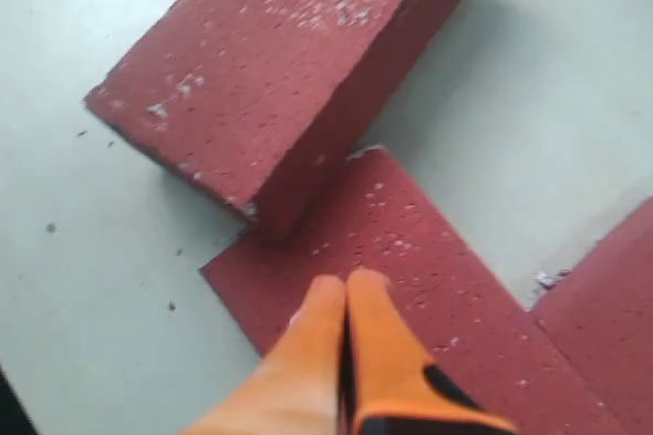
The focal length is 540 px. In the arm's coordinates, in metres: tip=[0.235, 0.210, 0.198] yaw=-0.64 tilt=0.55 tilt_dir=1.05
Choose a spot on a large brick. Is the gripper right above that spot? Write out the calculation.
Large brick: at (626, 318)
Where the gripper would land: (369, 289)
Offset right in the image ≈ 0.130 m
Offset up in the image ≈ -0.010 m
Image right, in the arm's axes = (cos(yaw), sin(yaw)) = (cos(-0.64), sin(-0.64)) = (0.802, -0.597)
Image up, in the arm's axes = (-sin(yaw), cos(yaw)) = (0.597, 0.802)
Move = offset right × image right + offset up × image up = 0.130 × (0.802, -0.597) + (-0.010) × (0.597, 0.802) = (0.098, -0.086) m
Goal = tip + move = (0.235, 0.210) + (0.098, -0.086) = (0.333, 0.124) m
Length of the move = √(0.098² + (-0.086)²) = 0.130 m
Lined up (within 0.02 m)? 0.130 ≥ 0.02, so no
